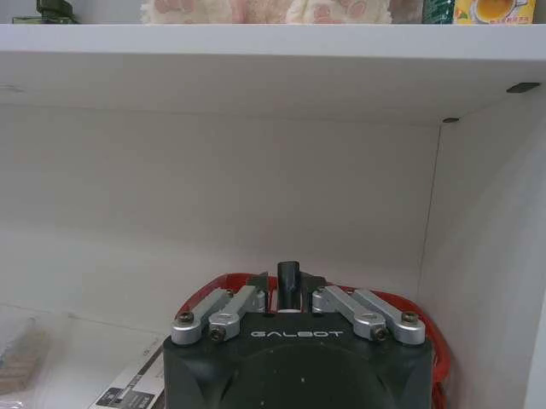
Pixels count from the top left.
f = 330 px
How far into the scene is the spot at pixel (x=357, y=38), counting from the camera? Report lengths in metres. About 0.168 m
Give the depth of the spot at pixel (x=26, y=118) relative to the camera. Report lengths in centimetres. About 47.9 cm
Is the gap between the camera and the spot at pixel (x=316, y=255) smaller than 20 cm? Nope
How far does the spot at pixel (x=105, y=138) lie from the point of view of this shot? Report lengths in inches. About 18.0 in
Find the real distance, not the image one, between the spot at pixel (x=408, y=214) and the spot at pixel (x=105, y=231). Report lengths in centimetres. About 41.0 cm
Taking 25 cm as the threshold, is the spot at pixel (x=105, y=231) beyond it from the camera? Yep
